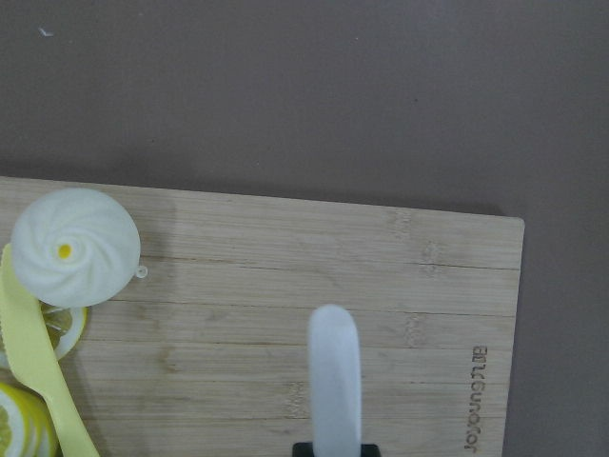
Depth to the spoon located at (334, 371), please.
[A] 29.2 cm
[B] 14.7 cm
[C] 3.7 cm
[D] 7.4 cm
[B] 14.7 cm
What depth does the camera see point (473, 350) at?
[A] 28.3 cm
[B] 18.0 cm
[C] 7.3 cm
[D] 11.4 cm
[A] 28.3 cm
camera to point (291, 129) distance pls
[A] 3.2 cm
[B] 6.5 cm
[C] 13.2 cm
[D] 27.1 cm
[D] 27.1 cm
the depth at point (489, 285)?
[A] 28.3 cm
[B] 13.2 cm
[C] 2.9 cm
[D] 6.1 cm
[A] 28.3 cm
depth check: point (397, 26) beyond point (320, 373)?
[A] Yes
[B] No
[A] Yes
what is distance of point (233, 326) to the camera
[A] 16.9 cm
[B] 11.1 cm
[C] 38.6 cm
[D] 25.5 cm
[D] 25.5 cm
